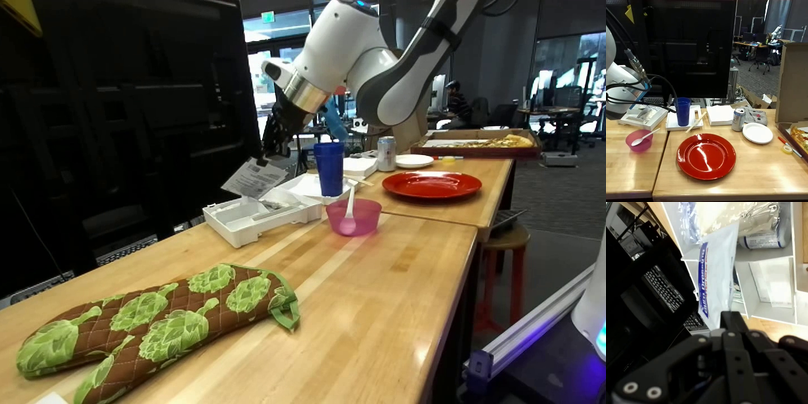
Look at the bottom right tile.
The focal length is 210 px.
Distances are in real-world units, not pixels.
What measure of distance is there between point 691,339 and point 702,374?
0.073 feet

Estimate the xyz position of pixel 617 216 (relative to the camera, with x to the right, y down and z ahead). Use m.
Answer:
(-0.832, -0.799, 1.859)

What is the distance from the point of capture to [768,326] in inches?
14.90

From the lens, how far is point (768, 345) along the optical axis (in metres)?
0.12

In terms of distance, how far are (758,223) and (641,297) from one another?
0.63 metres

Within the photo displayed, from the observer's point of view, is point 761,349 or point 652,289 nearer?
point 761,349

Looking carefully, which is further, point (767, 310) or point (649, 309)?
point (649, 309)

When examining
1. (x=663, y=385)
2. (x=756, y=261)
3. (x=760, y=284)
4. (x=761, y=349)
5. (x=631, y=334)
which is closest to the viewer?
(x=663, y=385)

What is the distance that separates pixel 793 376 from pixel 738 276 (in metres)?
0.19

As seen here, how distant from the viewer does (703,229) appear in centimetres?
26.5

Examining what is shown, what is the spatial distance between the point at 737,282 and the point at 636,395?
0.745 ft

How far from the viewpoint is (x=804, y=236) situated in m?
0.24

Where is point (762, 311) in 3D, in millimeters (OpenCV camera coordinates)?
(84, 14, 320)

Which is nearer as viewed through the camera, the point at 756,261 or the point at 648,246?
the point at 756,261

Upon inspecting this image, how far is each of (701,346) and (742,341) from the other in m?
0.03

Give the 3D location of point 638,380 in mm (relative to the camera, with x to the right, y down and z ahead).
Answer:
(-29, 33, 86)

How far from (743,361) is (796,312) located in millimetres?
199

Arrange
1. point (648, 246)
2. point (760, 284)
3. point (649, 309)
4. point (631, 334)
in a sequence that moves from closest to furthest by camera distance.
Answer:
point (760, 284) < point (631, 334) < point (649, 309) < point (648, 246)

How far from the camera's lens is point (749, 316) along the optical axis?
31.0 cm

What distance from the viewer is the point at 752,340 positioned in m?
0.12

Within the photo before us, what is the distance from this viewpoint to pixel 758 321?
386mm

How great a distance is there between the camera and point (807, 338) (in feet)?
1.14

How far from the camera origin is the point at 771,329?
37.9cm
